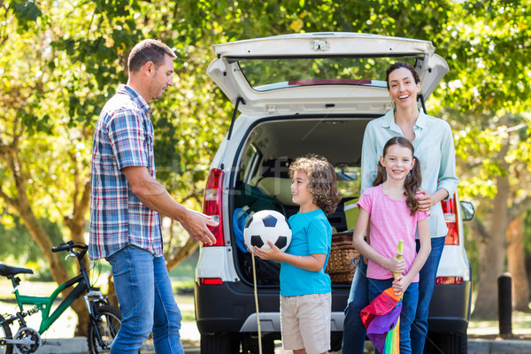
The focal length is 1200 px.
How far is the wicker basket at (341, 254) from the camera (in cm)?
788.2
